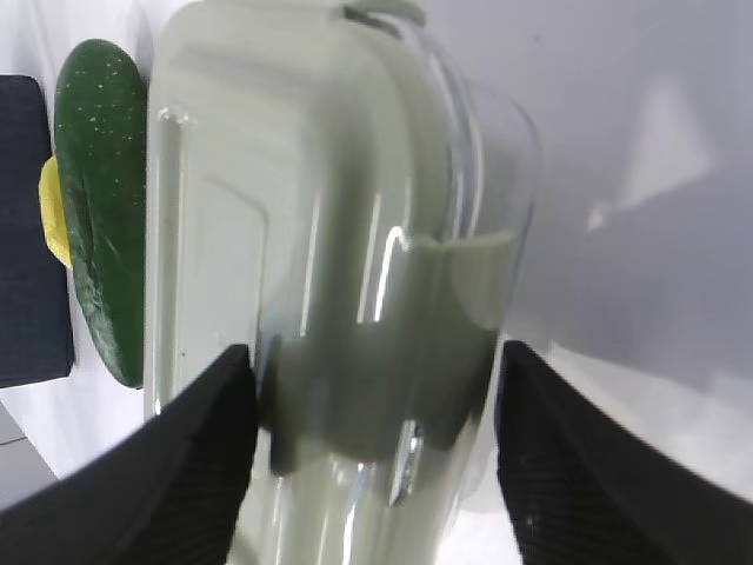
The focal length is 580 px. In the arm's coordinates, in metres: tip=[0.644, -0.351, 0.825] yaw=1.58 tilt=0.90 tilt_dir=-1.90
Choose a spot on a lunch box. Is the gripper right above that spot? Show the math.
Lunch box: at (342, 260)
Spot straight below the gripper: (373, 382)
Offset right in the picture ~ 0.013 m, after correcting for the viewing angle (in raw pixels, the point is left of the landing spot)
Offset up in the picture ~ 0.029 m
Picture right, in the arm's axes = (cos(yaw), sin(yaw)) = (cos(1.58), sin(1.58)) = (-0.009, 1.000)
Picture up, in the arm's axes = (-sin(yaw), cos(yaw)) = (-1.000, -0.009)
Move = offset right * picture right + offset up * picture up = 0.013 * (-0.009, 1.000) + 0.029 * (-1.000, -0.009) = (-0.029, 0.013) m
Goal = tip + move = (0.644, -0.351) + (-0.029, 0.013) = (0.615, -0.338) m
Length of the move = sqrt((-0.029)**2 + 0.013**2) = 0.032 m
Lined up (within 0.02 m)? 0.032 >= 0.02, so no
